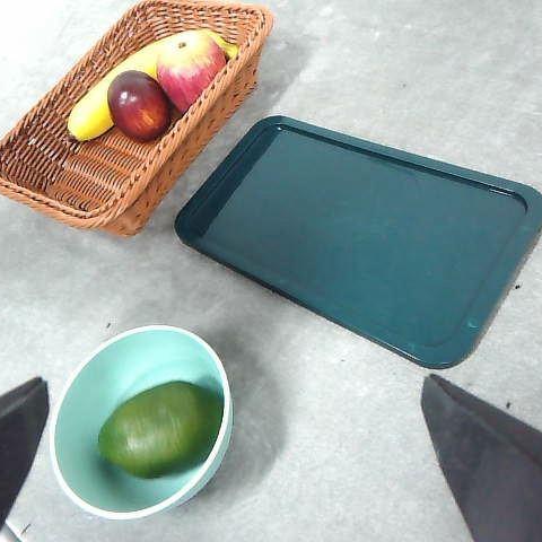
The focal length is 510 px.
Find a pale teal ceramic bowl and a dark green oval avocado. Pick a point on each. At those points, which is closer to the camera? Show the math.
Pale teal ceramic bowl: at (204, 385), depth ≈ 35.2 cm
Dark green oval avocado: at (160, 427), depth ≈ 30.8 cm
Comparison: 30.8 < 35.2
Answer: dark green oval avocado
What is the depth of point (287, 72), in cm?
54.9
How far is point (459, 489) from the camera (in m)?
0.10
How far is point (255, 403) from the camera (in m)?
0.36
